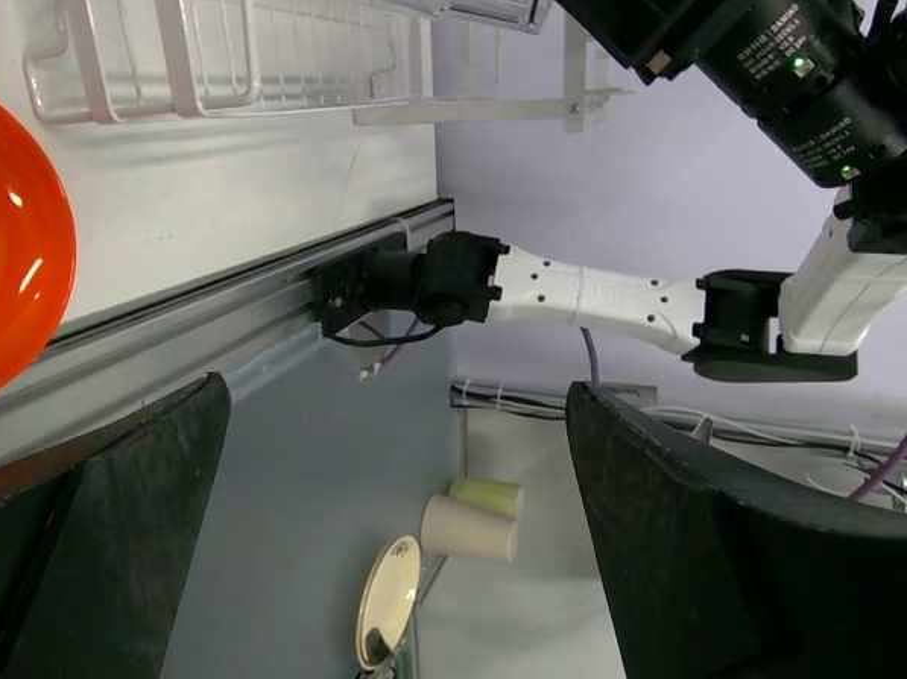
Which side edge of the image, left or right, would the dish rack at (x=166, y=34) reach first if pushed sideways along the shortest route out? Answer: left
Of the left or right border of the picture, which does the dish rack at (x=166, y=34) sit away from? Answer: right
